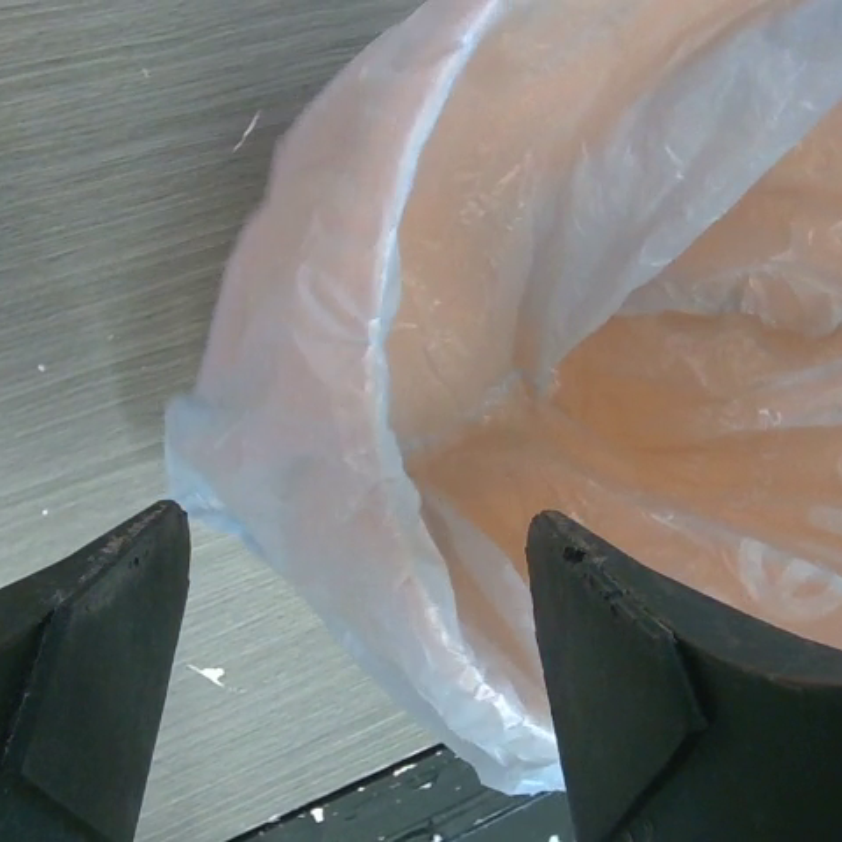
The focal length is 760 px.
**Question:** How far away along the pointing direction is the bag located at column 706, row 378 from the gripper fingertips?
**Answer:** Approximately 14.1 cm.

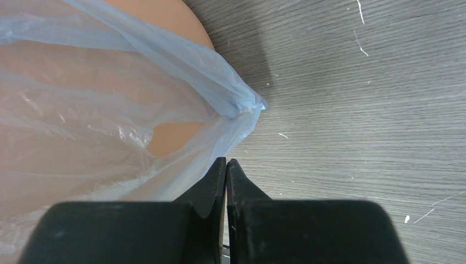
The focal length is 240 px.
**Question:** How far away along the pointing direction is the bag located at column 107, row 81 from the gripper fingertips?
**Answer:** Approximately 1.2 cm.

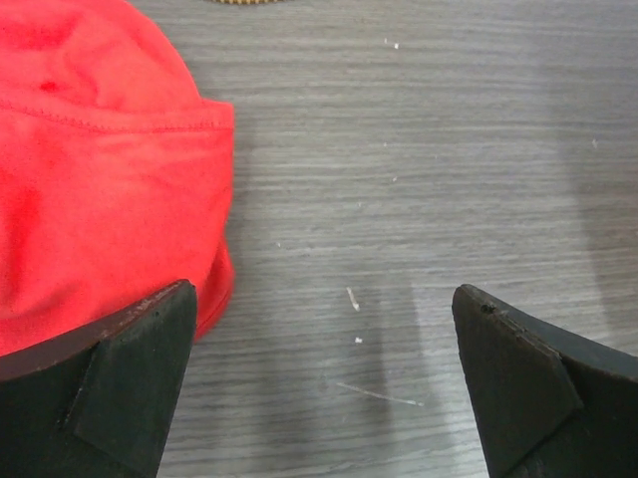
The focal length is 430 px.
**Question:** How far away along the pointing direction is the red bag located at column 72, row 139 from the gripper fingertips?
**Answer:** Approximately 4.6 cm.

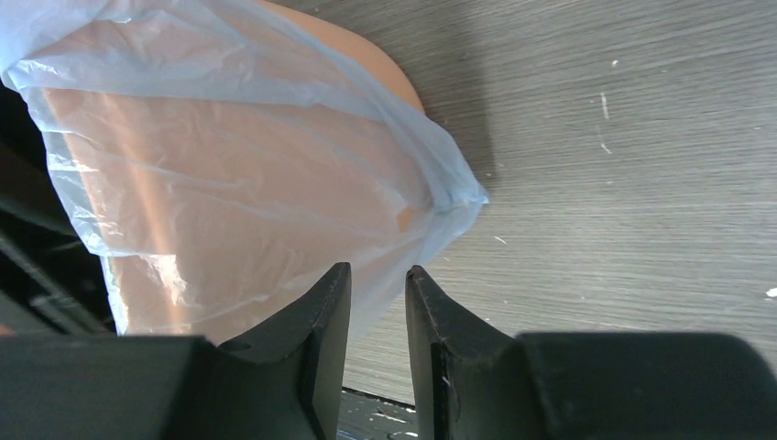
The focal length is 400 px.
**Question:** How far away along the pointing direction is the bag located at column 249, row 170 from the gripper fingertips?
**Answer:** Approximately 2.0 cm.

